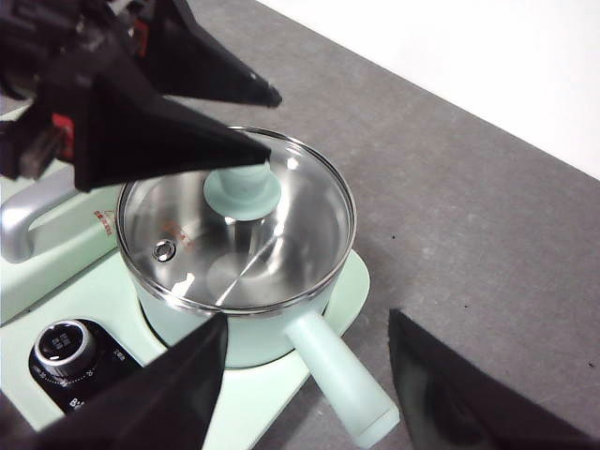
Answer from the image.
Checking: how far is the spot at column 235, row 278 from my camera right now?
approximately 34.1 centimeters
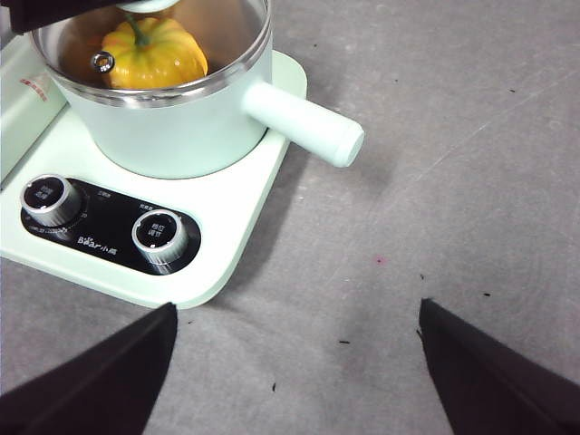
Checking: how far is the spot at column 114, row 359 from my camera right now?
approximately 8.8 centimeters
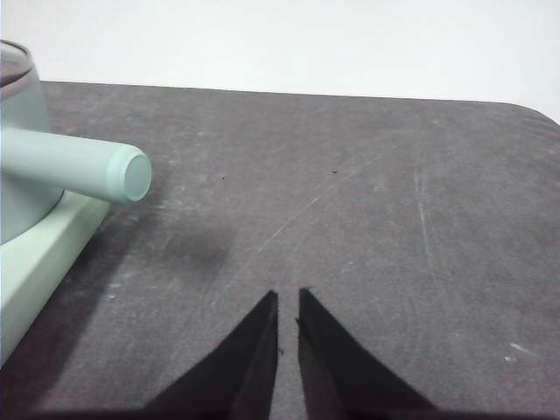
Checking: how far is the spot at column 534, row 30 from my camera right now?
approximately 64.6 centimeters
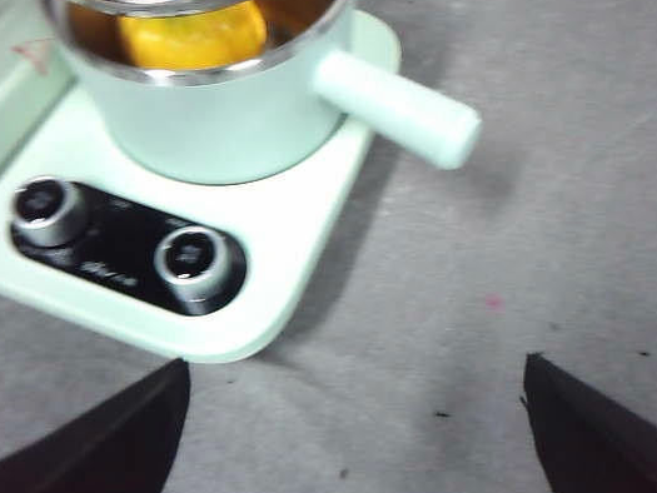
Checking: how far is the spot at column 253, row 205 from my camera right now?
approximately 31.6 centimeters
